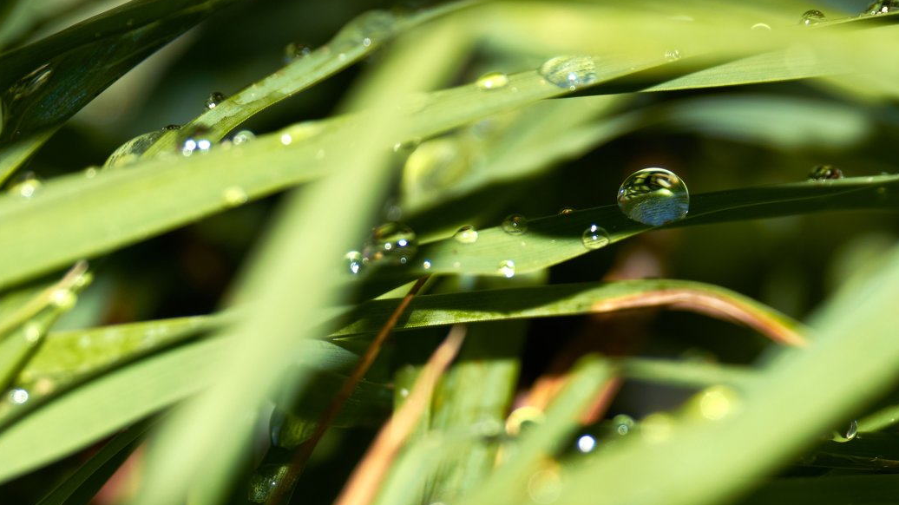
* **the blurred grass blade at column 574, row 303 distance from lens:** 6.2 cm
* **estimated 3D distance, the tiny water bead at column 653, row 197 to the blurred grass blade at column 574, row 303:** 0.7 cm
